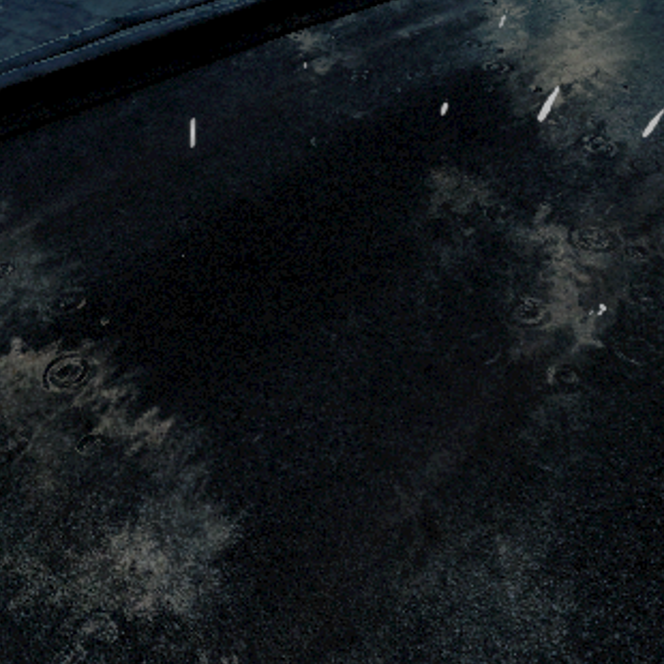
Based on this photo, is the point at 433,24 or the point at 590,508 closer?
the point at 590,508

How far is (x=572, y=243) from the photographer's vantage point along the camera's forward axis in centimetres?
471

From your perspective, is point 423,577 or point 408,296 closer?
point 423,577

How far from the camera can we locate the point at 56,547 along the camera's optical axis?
3.42 meters

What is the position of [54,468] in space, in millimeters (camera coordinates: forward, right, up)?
(3760, -1420, -703)

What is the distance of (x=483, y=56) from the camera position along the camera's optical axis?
23.2ft

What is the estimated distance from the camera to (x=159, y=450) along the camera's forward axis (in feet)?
12.4

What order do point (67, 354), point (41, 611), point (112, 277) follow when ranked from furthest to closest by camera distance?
point (112, 277)
point (67, 354)
point (41, 611)

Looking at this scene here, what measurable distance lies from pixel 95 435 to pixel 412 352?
1.83 meters

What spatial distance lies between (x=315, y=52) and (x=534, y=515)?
19.2 ft

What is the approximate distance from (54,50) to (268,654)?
254 inches

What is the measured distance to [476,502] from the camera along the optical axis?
3.34 metres

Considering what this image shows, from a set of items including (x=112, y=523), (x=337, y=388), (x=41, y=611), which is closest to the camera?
(x=41, y=611)

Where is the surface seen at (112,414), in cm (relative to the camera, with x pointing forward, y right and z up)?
(399, -120, -46)

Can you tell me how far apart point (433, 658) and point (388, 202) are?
3.37 metres

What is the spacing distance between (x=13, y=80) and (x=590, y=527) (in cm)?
639

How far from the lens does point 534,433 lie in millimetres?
3587

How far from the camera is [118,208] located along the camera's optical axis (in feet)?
18.0

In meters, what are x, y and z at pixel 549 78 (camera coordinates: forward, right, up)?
(6.61, 2.20, 2.55)

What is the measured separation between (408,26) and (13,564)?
6.83m

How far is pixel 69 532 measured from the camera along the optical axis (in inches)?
137

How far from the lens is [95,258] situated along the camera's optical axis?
5057mm

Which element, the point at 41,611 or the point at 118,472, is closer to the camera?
the point at 41,611
